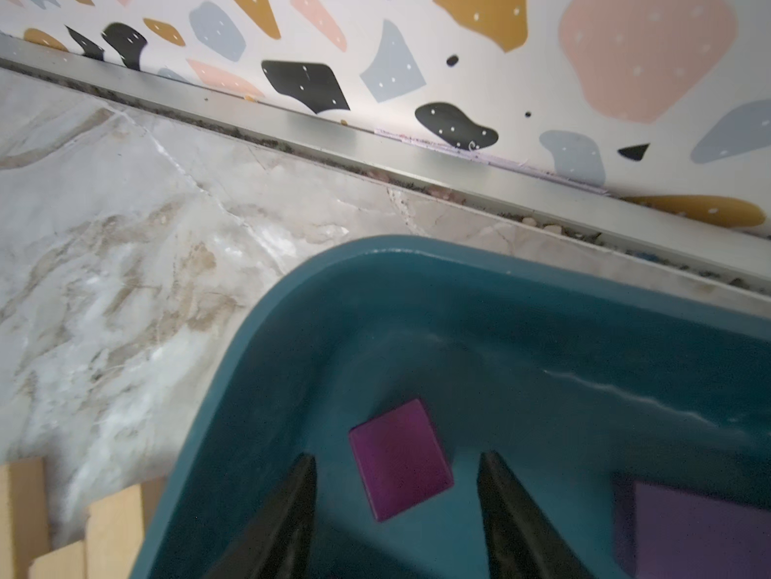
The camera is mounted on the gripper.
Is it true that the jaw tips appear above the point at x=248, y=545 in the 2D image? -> yes
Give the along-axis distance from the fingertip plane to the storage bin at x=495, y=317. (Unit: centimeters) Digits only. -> 4.1
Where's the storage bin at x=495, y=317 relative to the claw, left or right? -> right
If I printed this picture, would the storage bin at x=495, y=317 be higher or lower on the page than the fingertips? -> higher
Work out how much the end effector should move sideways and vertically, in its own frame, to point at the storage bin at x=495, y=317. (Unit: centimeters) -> 3.5 right and 2.2 up
